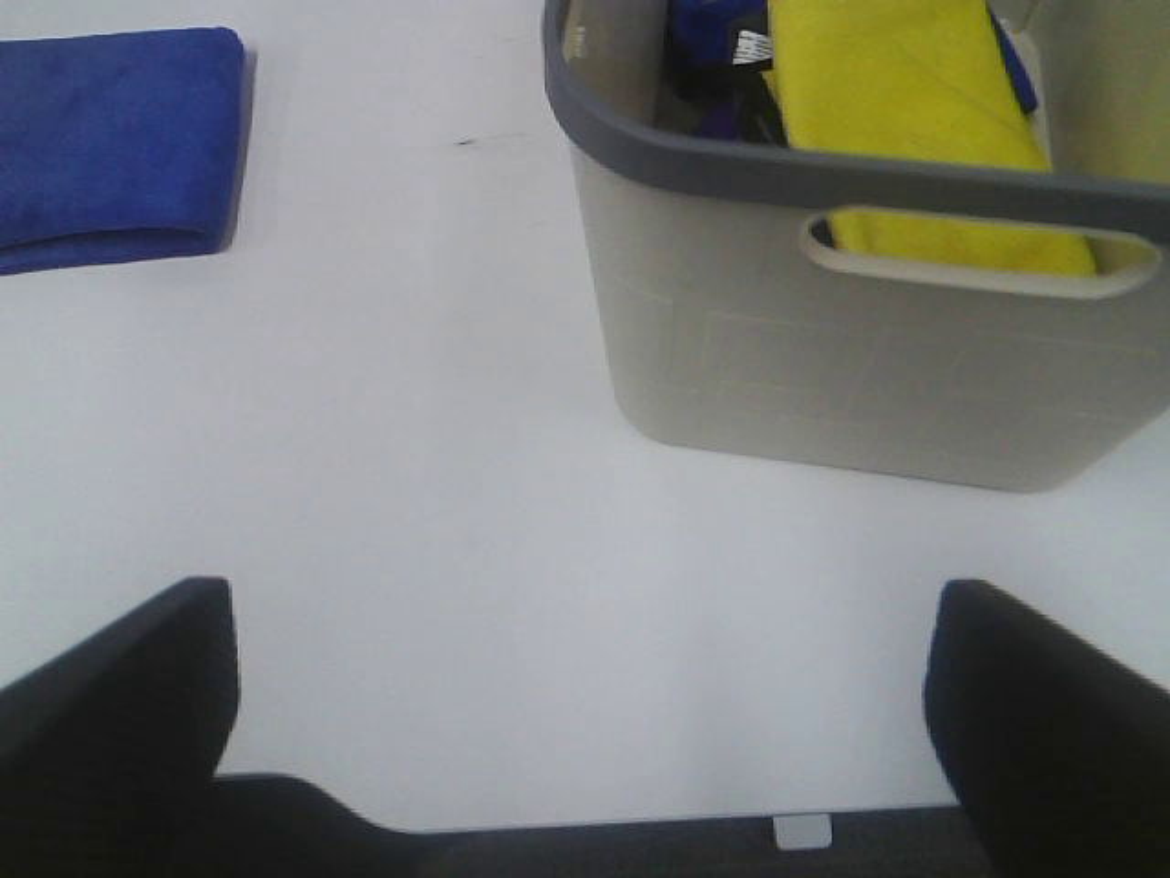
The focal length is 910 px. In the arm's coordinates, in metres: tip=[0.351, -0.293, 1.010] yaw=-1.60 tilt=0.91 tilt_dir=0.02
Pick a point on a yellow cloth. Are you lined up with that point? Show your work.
Yellow cloth: at (907, 99)
Spot straight below the gripper: (612, 852)
Error right in the image ≈ 0.152 m
Error up in the image ≈ 0.319 m
Image right, in the arm's axes = (cos(yaw), sin(yaw)) = (cos(-1.60), sin(-1.60)) = (-0.029, -1.000)
Image up, in the arm's axes = (-sin(yaw), cos(yaw)) = (1.000, -0.029)
Move = error right * image right + error up * image up = 0.152 * (-0.029, -1.000) + 0.319 * (1.000, -0.029) = (0.315, -0.161) m
New position = tip + move = (0.351, -0.293) + (0.315, -0.161) = (0.666, -0.454) m
Distance to move = sqrt(0.315^2 + (-0.161)^2) = 0.354 m
Lined up (within 0.02 m)? 0.354 >= 0.02, so no
